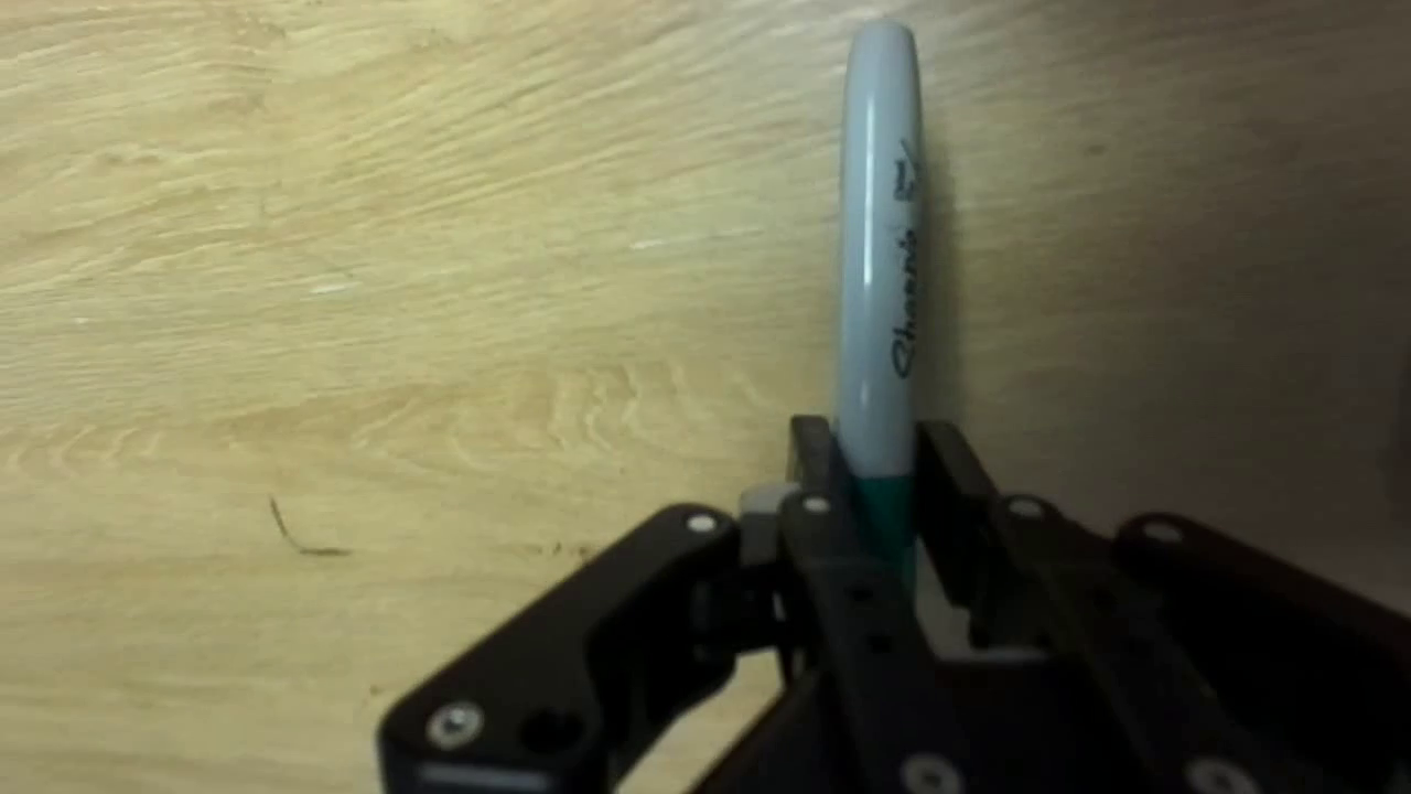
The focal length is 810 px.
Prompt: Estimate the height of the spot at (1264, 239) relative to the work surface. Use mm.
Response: 0 millimeters

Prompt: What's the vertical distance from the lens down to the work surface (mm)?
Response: 242 millimeters

